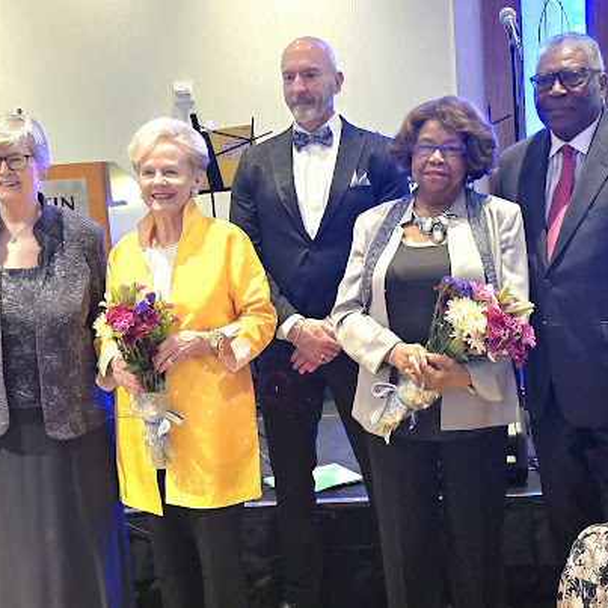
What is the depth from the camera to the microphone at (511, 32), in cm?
391.4
